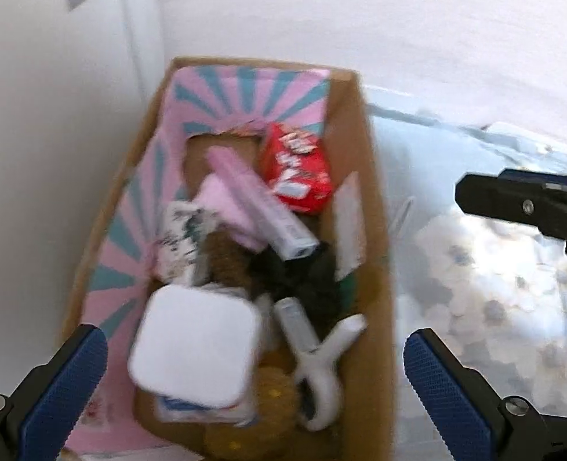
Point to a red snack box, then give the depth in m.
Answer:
(296,169), 0.310 m

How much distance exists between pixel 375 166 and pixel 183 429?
23.7cm

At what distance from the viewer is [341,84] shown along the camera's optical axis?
1.005ft

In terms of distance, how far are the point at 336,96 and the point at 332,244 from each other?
14.0 cm

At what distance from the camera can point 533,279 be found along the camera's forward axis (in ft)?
1.117

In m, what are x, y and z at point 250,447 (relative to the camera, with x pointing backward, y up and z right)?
(-0.202, -0.141, -0.019)

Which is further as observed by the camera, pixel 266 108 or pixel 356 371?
pixel 266 108

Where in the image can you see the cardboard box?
(364, 233)

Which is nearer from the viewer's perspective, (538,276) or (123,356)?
(123,356)

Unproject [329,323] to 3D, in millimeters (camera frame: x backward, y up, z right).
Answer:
(-261, -69, 35)

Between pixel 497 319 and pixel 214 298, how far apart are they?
0.958 ft

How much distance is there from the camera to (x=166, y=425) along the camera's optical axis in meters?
0.225

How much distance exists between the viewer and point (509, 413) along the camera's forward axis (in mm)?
65

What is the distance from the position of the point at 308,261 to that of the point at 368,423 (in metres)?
0.128

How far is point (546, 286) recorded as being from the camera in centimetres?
33.5

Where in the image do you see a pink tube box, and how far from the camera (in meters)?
(257, 204), 0.286 meters

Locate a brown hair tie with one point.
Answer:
(225, 254)

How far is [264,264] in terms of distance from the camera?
27.8 cm

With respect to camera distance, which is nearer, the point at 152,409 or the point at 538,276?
the point at 152,409

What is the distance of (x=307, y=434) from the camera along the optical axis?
0.745 feet

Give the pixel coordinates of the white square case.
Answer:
(196, 348)

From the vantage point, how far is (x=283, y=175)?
0.985 ft
